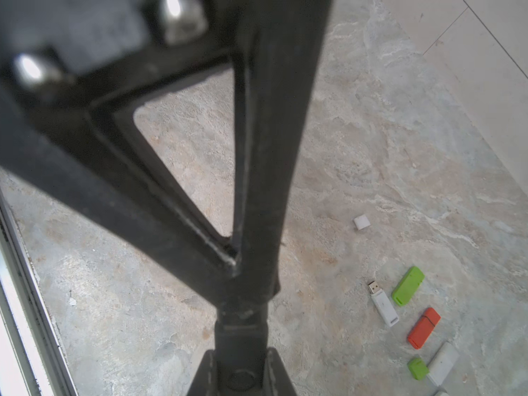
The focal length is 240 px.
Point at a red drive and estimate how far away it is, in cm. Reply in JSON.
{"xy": [428, 321], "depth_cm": 31.2}
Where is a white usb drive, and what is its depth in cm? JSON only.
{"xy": [379, 298], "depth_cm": 31.0}
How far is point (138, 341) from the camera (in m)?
0.260
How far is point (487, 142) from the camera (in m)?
0.419
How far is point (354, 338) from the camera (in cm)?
29.8
